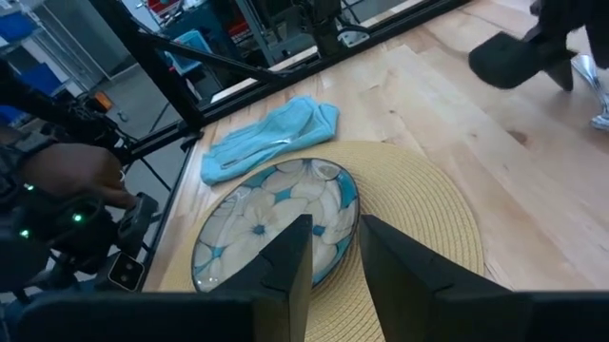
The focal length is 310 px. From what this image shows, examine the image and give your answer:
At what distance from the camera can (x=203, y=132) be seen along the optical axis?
0.720 meters

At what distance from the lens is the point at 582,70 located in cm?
35.7

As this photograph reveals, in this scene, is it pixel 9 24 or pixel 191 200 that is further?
pixel 9 24

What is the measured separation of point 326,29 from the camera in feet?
2.114

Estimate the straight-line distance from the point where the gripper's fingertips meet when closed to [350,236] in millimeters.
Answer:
195

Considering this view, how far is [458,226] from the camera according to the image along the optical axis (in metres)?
0.284

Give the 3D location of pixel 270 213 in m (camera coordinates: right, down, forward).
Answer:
(-0.046, 0.050, 0.397)

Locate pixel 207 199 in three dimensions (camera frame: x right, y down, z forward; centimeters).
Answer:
(-16.3, 4.0, 51.0)

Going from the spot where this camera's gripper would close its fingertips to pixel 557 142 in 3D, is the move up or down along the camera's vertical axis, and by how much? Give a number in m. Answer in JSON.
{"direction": "up", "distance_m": 0.050}

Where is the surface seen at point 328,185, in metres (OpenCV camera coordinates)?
(0.027, 0.014, 0.378)

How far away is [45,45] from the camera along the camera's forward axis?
4059mm

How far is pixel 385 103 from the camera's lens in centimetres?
48.8

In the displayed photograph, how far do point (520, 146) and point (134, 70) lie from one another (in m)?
6.290

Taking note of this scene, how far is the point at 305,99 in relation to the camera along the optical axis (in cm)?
54.6

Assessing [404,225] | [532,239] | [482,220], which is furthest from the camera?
[404,225]

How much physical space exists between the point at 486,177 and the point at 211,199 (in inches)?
15.40

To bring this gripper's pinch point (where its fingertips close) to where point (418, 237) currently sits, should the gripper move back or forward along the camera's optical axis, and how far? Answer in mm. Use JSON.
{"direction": "forward", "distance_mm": 185}

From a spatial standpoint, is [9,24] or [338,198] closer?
[338,198]

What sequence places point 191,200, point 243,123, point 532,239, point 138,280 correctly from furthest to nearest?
point 243,123 → point 191,200 → point 138,280 → point 532,239

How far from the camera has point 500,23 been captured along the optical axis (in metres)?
0.514

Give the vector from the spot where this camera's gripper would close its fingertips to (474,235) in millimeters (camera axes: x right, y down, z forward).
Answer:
(138, 35, 162)

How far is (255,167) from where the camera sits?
0.505 meters

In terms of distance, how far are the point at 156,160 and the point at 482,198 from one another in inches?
29.64

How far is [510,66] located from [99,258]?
1.706ft

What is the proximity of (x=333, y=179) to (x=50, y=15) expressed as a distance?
18.364 ft

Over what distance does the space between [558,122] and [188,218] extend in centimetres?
50.2

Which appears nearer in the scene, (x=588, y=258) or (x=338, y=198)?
(x=588, y=258)
